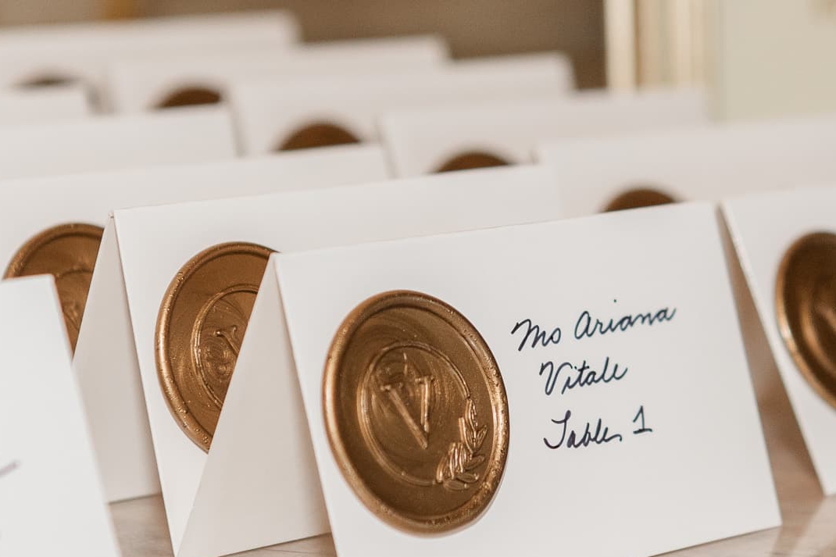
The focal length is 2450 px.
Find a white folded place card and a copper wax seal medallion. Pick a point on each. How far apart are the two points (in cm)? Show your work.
White folded place card: pixel (525, 405), depth ≈ 46.5 cm
Copper wax seal medallion: pixel (416, 411), depth ≈ 45.0 cm
Gap across the image ≈ 1.9 cm
Depth gap = 46.5 - 45.0 = 1.5 cm
Straight-line distance = √(gap across the image² + depth gap²) = √(1.9² + 1.5²) = 2.4 cm
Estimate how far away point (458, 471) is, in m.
0.453
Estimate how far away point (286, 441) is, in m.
0.461
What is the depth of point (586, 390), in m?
0.474
